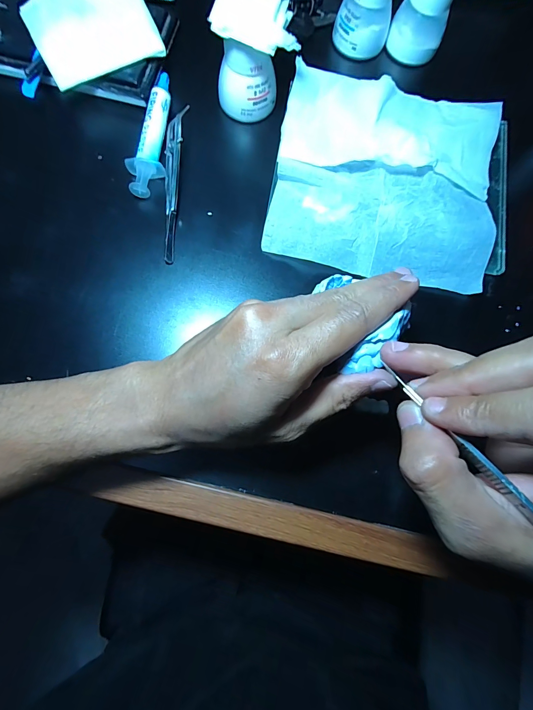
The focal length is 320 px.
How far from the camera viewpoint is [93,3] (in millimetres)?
259

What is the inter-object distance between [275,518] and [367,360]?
0.434ft

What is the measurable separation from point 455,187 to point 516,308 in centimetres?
11.1

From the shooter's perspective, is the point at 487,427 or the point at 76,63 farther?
the point at 76,63

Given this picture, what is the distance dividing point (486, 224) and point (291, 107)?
7.29 inches

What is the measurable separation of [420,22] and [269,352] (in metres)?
0.367

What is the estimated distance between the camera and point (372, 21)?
28.4 cm

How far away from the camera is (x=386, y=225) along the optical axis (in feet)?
0.847

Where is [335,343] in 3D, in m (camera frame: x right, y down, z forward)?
(0.032, -0.005, 0.148)

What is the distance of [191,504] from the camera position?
223mm

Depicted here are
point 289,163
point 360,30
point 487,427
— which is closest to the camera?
point 487,427

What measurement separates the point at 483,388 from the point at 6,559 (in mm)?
1112

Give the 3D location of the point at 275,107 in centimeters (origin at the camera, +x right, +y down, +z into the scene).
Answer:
(0.8, -22.3, 29.0)

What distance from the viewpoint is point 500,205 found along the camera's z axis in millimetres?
277

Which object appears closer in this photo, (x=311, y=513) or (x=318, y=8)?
(x=311, y=513)

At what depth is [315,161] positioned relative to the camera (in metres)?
0.258

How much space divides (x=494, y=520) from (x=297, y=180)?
9.85 inches

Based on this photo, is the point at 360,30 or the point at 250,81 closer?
the point at 250,81

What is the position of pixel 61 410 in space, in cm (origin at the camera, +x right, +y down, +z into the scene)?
(-11.0, 3.0, 17.2)

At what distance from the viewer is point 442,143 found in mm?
270

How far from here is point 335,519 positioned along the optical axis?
22.5 centimetres

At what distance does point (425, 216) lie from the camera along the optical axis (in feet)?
0.845

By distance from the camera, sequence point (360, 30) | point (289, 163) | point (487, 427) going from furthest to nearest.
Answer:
1. point (360, 30)
2. point (289, 163)
3. point (487, 427)
